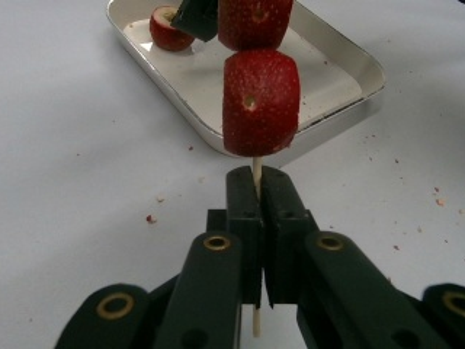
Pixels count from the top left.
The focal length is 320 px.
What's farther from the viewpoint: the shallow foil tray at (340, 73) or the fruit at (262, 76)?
the shallow foil tray
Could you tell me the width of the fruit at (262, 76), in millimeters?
20 mm
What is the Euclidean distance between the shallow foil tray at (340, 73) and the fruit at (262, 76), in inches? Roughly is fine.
7 in
